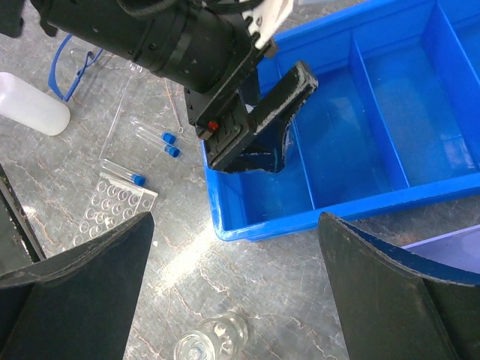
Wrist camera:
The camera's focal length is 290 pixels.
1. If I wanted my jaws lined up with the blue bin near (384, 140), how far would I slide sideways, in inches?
right by 5.7
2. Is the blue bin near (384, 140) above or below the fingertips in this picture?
above
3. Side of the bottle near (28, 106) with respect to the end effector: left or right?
left
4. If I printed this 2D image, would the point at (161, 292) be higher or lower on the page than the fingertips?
lower
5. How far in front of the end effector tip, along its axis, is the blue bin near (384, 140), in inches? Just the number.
5.2
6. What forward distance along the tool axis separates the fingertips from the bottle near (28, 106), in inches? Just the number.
11.1
